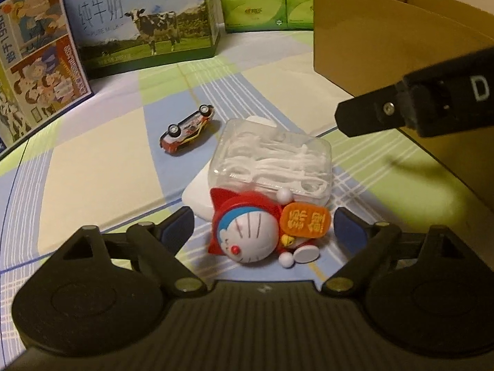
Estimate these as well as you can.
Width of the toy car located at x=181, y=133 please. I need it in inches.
0.8 inches.

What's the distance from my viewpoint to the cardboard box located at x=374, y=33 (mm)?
223 millimetres.

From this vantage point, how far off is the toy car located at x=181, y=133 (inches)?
9.1 inches.

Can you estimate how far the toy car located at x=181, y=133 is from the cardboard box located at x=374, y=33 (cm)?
21.2 centimetres.

